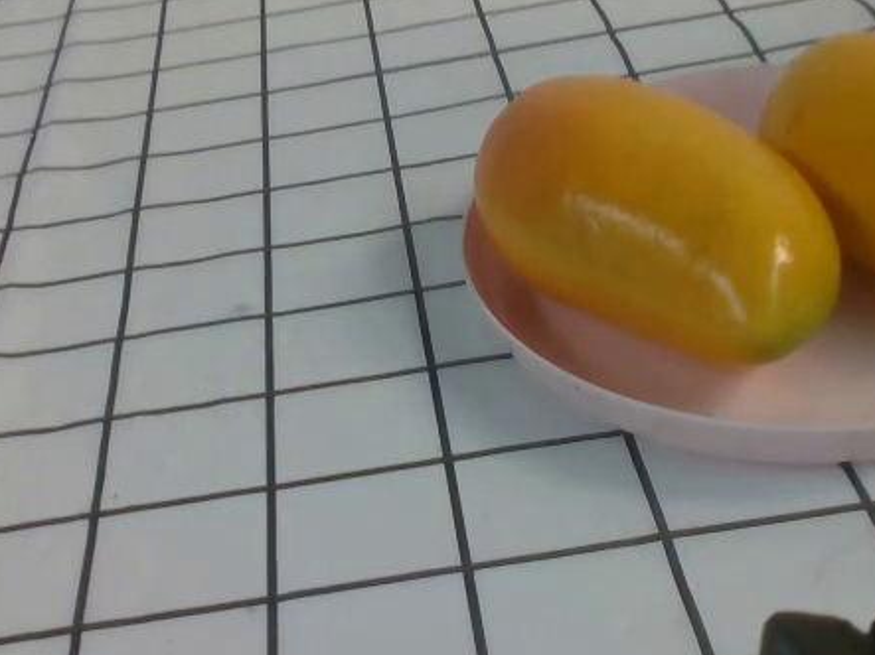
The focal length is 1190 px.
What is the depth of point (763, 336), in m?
0.283
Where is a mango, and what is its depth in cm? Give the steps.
Position in the image: (625, 198)
Edge pixels: (486, 138), (837, 297)
Size in pixels = √((837 − 486)² + (297 − 138)²) = 385 px
Physical size ≈ 10.4 cm
Distance from the camera = focal length × physical size ÷ size in pixels = 1190 × 10.4 ÷ 385 = 32.1 cm
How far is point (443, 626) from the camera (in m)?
0.272
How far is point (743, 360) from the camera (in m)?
0.291
